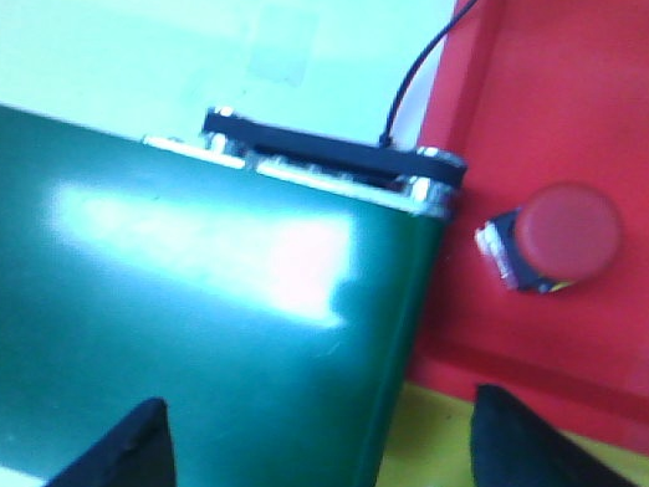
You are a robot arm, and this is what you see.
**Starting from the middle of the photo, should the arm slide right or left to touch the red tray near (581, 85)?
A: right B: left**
A

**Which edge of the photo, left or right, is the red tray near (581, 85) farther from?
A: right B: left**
B

